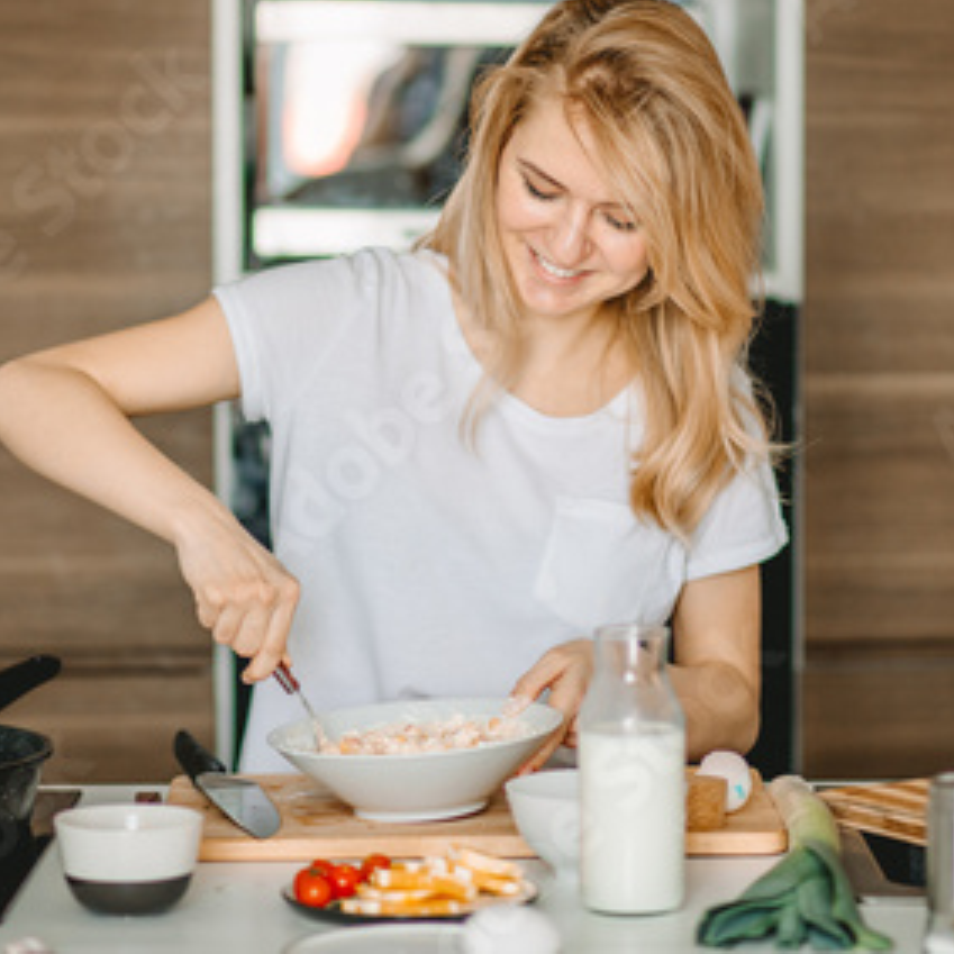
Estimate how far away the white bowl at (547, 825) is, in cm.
135.6
